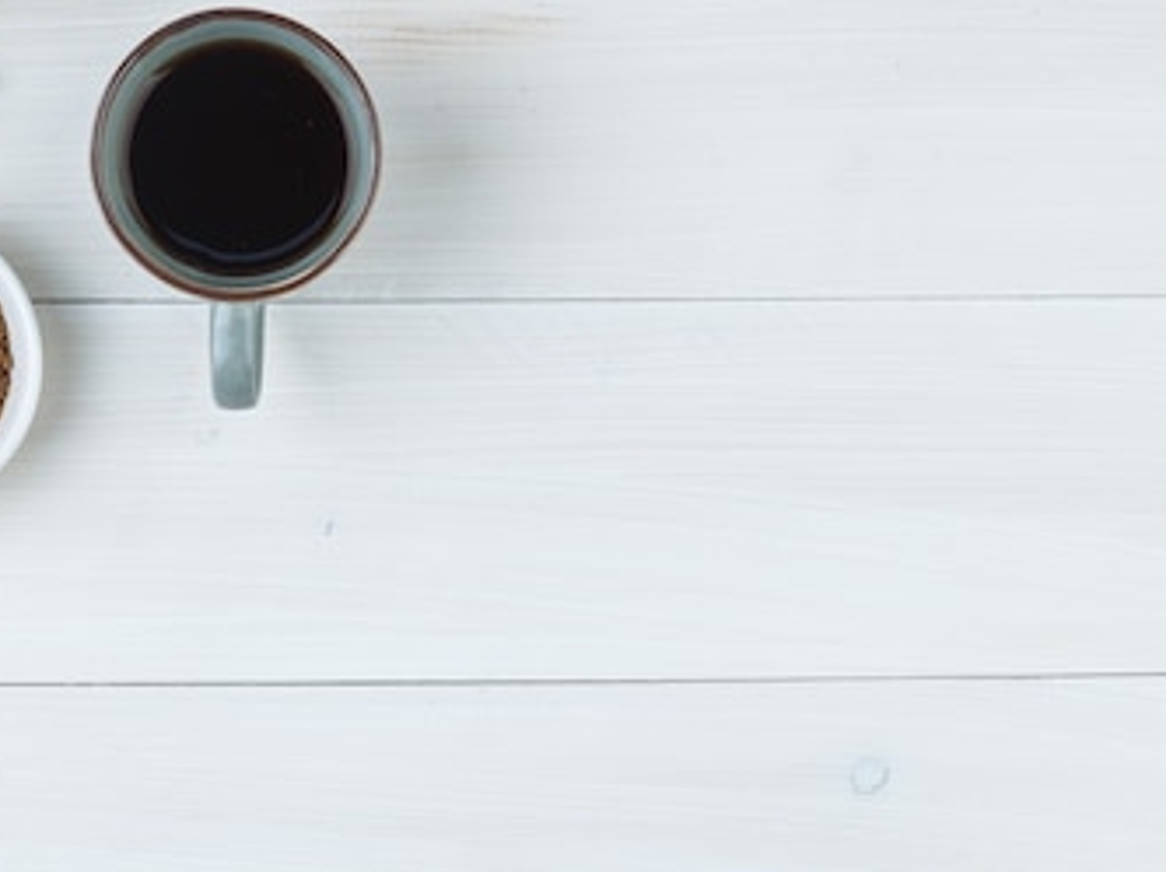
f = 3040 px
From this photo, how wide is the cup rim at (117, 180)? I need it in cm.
8.2 cm
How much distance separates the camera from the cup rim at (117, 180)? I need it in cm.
85.8 cm
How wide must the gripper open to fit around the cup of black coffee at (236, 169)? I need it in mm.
80 mm
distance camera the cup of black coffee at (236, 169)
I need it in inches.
34.3 in
